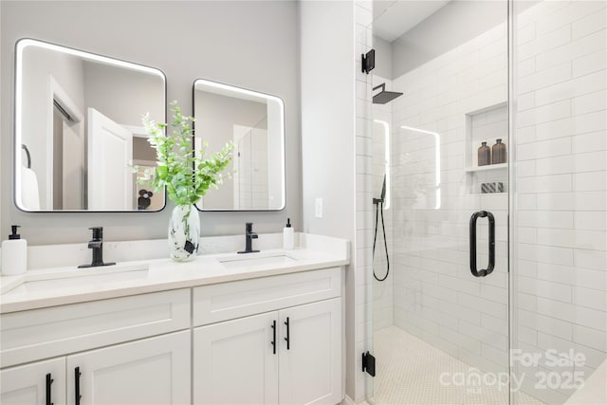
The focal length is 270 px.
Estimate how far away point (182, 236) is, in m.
1.455
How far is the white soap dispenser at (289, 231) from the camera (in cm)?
183.7
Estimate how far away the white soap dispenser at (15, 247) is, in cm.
115.7
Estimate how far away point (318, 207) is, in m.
1.793
